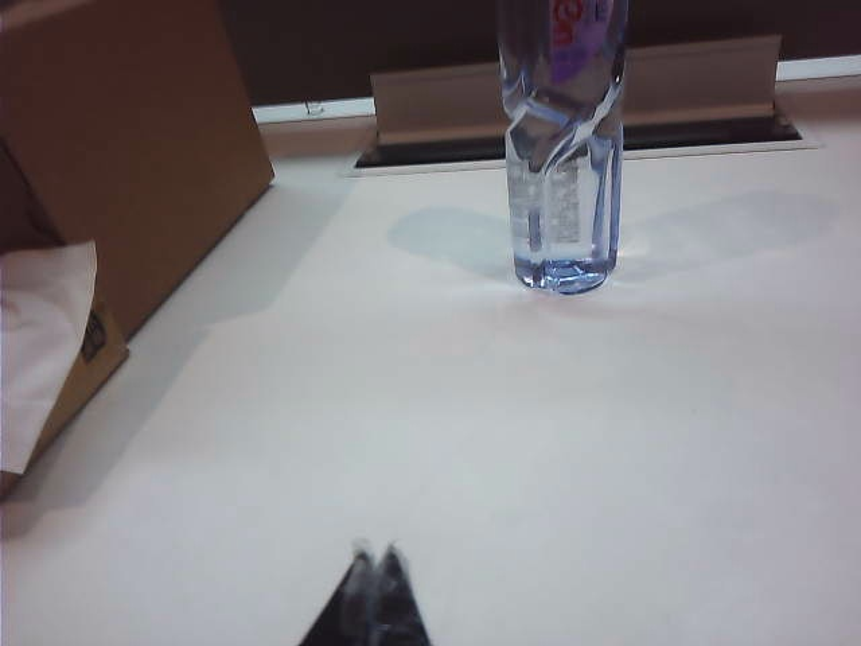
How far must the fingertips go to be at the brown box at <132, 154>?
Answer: 0.367 m
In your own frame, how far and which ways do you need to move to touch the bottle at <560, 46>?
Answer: 0.059 m to the right, 0.042 m up and 0.240 m forward
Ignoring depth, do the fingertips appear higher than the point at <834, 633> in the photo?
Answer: yes
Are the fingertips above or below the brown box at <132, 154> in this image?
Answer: below
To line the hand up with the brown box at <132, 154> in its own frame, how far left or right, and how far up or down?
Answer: 0.187 m to the left and 0.030 m down
